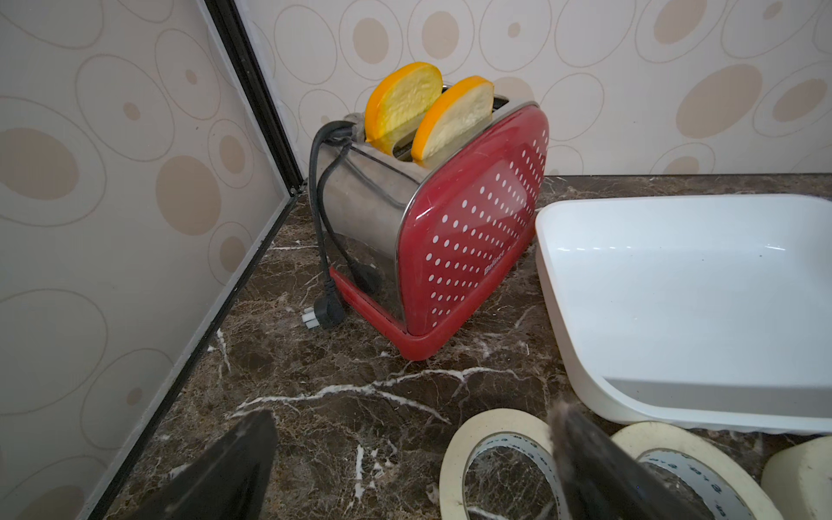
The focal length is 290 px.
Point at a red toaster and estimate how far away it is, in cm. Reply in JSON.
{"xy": [429, 224], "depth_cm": 22.5}
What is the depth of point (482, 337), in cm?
34.4
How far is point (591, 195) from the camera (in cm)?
49.5
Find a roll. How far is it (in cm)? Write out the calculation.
Position in the image: (657, 443)
Opposite edges: (690, 487), (718, 449)
Apparent size = √((718 - 690)² + (487 - 449)²) = 47 px
Actual size ≈ 3.9 cm
Distance from the camera = focal length · actual size / apparent size = 290 · 3.9 / 47 = 24.1 cm
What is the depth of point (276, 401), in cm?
31.6
